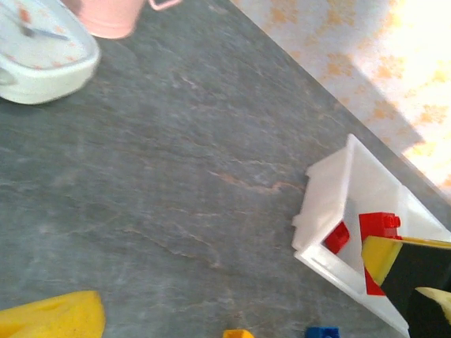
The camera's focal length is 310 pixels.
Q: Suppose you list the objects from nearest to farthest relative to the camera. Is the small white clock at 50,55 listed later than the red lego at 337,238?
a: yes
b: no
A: b
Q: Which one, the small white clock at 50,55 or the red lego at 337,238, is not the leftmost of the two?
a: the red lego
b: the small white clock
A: a
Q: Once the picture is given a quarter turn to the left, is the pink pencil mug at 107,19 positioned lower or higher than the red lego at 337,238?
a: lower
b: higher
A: a
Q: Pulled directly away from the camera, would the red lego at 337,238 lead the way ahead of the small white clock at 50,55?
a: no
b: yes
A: b
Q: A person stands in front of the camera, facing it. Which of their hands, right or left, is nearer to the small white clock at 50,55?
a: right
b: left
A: a
